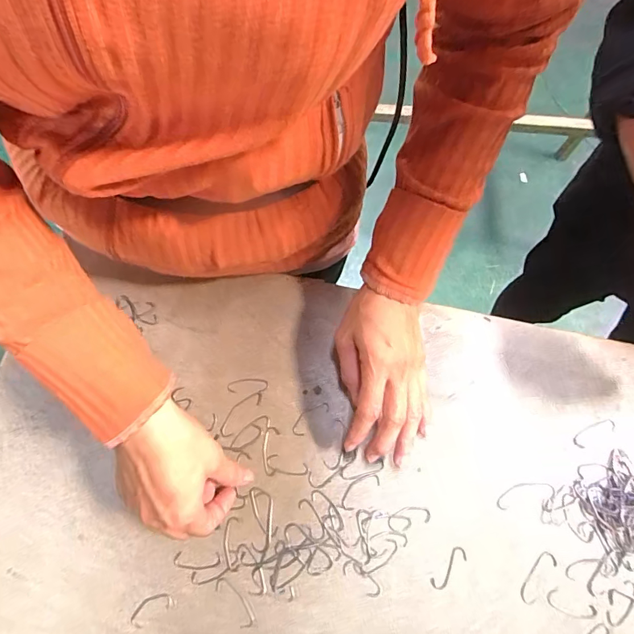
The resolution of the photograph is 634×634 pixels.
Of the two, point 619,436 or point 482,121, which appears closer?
point 482,121

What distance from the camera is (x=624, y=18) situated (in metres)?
0.337

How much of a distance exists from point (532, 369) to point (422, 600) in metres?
0.220

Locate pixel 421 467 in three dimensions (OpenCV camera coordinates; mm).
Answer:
(91, 131, 366)

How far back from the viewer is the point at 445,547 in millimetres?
348

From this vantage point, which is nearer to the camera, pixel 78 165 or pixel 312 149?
pixel 78 165

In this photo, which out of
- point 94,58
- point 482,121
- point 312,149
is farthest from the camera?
point 482,121

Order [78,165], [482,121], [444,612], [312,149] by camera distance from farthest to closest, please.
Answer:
[444,612] > [482,121] > [312,149] > [78,165]

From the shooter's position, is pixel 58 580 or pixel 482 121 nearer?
pixel 482 121

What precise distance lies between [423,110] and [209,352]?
275 mm

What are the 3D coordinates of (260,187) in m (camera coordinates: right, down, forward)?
(-0.035, -0.080, 0.261)

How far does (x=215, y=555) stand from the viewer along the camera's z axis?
342 millimetres

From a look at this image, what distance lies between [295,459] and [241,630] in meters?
0.132

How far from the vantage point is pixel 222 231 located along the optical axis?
1.070 feet

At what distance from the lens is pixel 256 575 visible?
33.8cm

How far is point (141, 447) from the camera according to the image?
0.903 feet

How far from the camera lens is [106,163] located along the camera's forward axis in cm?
22.8

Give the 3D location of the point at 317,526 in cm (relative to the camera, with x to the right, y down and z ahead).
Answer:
(0.1, 17.4, 35.0)

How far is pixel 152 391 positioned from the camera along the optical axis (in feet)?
0.905

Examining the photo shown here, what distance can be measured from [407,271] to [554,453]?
0.697 feet

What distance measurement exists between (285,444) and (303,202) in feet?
0.684

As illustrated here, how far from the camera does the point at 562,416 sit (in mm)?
383

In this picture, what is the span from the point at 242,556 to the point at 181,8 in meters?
0.361
